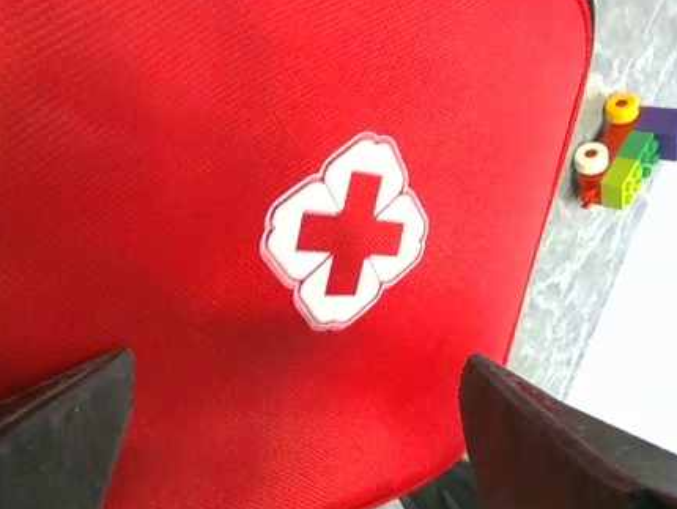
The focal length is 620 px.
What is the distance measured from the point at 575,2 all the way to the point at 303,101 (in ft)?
0.453

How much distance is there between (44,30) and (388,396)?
16.0 cm

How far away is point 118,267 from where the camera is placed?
5.34 inches

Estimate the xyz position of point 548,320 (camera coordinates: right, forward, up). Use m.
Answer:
(0.212, 0.629, -0.068)

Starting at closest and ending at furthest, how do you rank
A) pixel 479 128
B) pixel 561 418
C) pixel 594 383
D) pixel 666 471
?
pixel 666 471 < pixel 561 418 < pixel 479 128 < pixel 594 383

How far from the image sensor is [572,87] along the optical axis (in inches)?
10.01

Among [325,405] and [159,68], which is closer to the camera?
[159,68]

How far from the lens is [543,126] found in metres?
0.248

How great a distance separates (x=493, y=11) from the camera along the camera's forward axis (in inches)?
8.05

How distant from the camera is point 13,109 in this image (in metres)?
0.112

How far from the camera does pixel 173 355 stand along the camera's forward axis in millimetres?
152

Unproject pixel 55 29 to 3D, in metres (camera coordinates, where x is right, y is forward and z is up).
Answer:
(-0.053, 0.115, 0.042)

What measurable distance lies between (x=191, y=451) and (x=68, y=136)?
0.088m

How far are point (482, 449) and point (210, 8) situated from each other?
0.362ft

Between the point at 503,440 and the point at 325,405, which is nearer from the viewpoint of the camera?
the point at 503,440

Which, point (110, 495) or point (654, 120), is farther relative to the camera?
point (654, 120)

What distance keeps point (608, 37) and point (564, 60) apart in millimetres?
334

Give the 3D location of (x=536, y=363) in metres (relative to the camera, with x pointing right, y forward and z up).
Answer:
(0.203, 0.639, -0.113)

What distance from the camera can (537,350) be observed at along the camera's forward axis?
63.1 centimetres

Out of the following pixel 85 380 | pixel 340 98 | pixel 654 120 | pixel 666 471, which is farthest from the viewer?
pixel 654 120

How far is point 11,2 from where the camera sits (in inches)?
4.26

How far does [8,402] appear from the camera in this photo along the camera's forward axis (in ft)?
0.338
